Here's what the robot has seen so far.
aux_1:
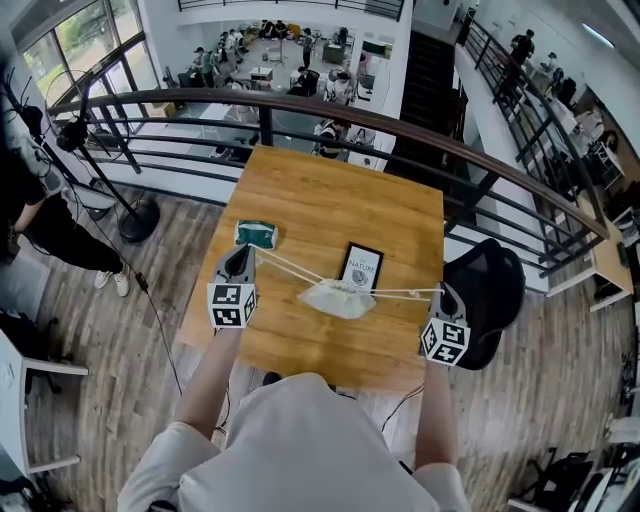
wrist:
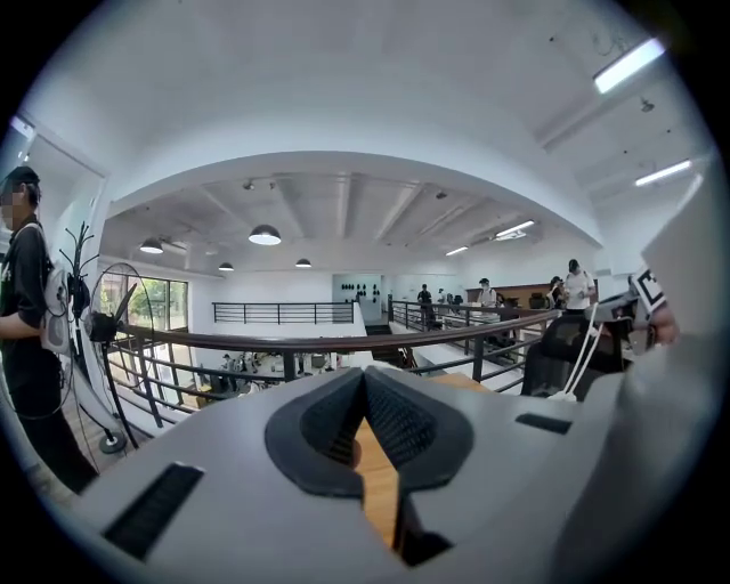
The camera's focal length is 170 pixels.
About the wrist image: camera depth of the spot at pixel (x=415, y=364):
4.84 m
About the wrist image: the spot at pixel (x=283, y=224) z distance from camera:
4.92 m
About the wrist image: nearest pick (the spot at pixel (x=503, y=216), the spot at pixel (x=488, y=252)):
The spot at pixel (x=503, y=216)
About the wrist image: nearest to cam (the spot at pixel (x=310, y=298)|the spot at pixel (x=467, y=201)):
The spot at pixel (x=467, y=201)
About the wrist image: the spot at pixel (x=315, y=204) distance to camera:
4.19 m
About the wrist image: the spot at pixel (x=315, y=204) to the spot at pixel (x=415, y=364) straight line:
5.38 m
